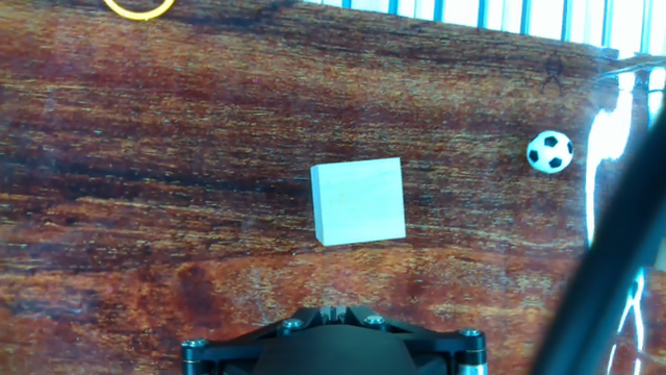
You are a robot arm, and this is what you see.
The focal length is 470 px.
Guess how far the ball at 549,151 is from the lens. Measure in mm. 389 mm
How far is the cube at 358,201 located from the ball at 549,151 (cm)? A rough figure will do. 17 cm
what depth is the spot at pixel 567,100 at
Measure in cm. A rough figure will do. 43 cm
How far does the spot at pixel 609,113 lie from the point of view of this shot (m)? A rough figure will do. 0.43 m
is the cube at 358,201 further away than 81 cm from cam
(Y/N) N
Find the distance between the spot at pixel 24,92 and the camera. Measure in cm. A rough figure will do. 36 cm
